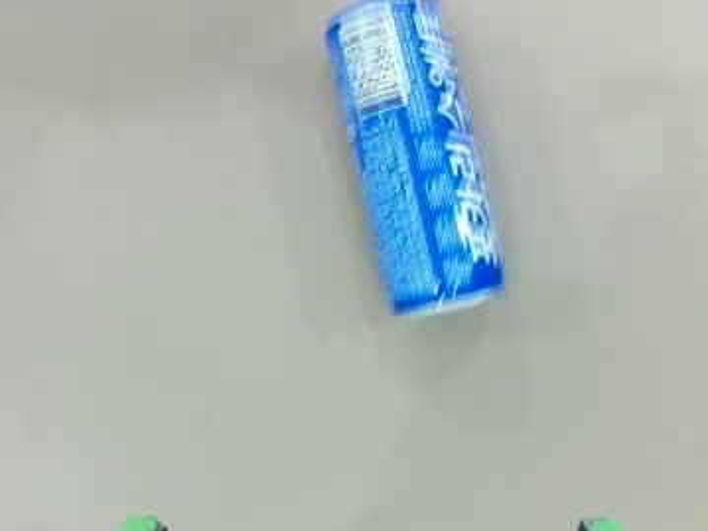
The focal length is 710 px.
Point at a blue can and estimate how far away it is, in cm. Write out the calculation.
Position in the image: (411, 139)
Opposite edges: (359, 165), (472, 137)
Span in the image = √((472 − 359)² + (165 − 137)²) = 116 px
Actual span ≈ 4.8 cm
Depth = focal length × actual span / span in the image = 710 × 4.8 / 116 = 29.4 cm
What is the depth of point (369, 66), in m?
0.27
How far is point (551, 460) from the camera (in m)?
0.35
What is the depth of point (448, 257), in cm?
28.1
